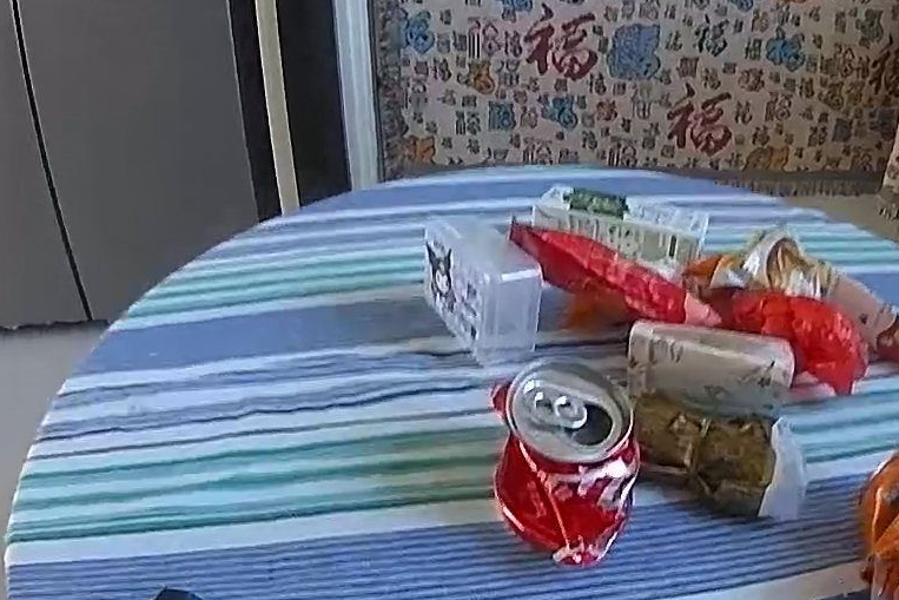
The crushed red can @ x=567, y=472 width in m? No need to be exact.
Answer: 0.06
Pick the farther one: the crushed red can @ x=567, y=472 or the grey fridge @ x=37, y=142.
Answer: grey fridge
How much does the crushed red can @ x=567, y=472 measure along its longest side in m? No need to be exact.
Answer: 0.09
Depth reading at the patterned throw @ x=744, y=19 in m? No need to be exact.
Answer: 1.05
